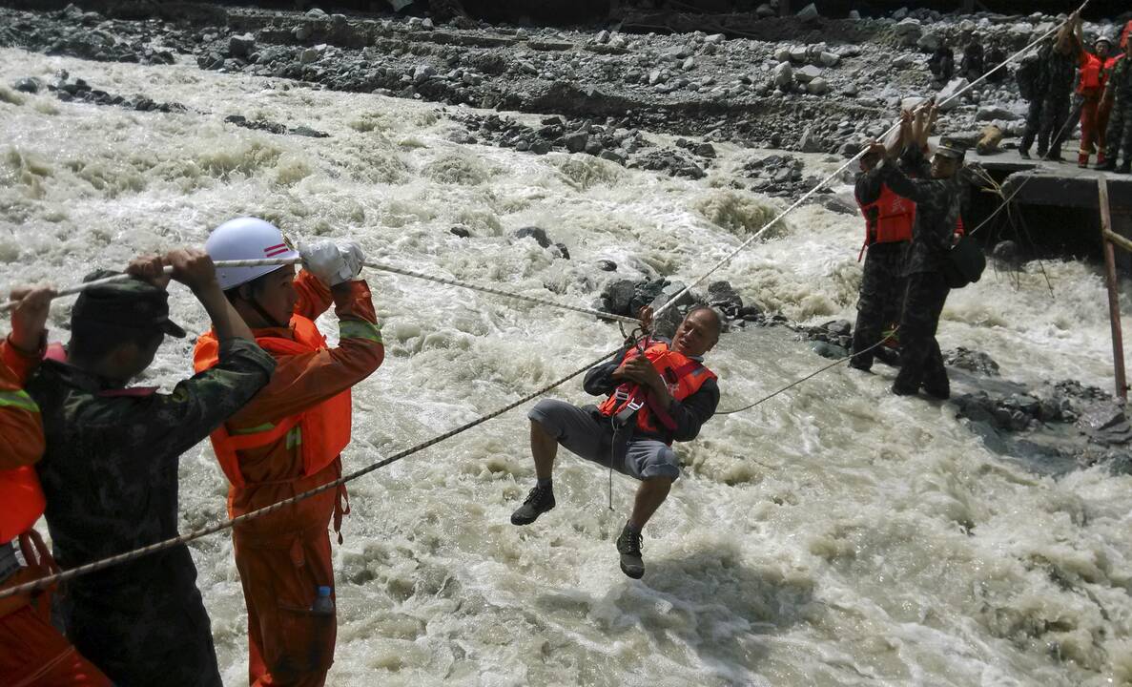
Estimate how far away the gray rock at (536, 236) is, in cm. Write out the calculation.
Endpoints: (516, 230), (552, 243)
Actual size ≈ 38.1 cm
Size in the image = √((552 − 516)² + (243 − 230)²) = 38 px
Focal length ≈ 1000 px
Distance from the camera = focal length × actual size ÷ size in the image = 1000 × 38.1 ÷ 38 = 1002.6 cm
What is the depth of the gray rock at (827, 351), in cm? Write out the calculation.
Endpoints: (811, 346), (847, 355)
Actual size ≈ 31.1 cm
Size in the image = √((847 − 811)² + (355 − 346)²) = 37 px
Distance from the camera = focal length × actual size ÷ size in the image = 1000 × 31.1 ÷ 37 = 840.5 cm
